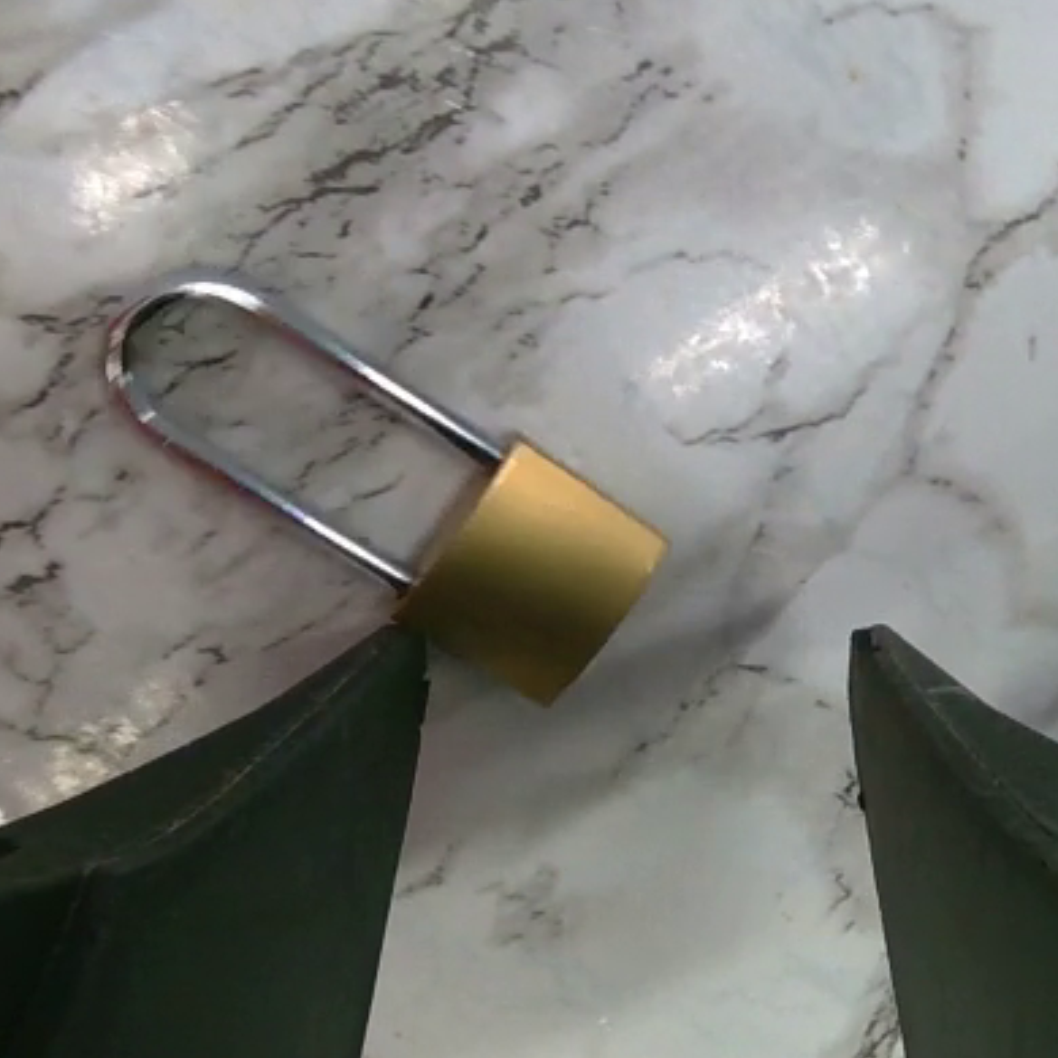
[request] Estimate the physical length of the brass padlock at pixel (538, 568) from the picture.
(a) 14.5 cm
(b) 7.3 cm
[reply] b
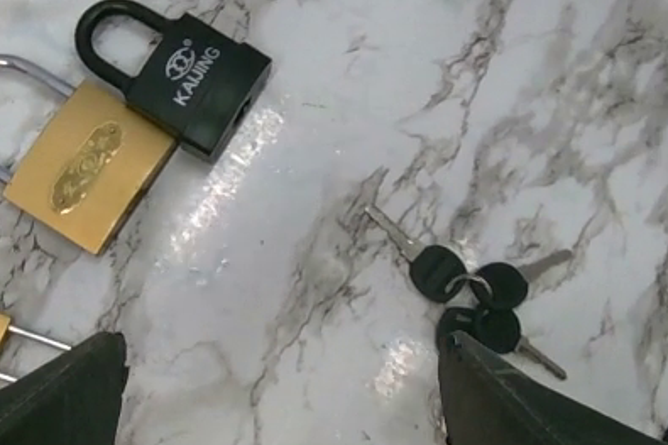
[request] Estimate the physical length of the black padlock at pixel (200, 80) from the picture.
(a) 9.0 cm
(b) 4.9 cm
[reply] a
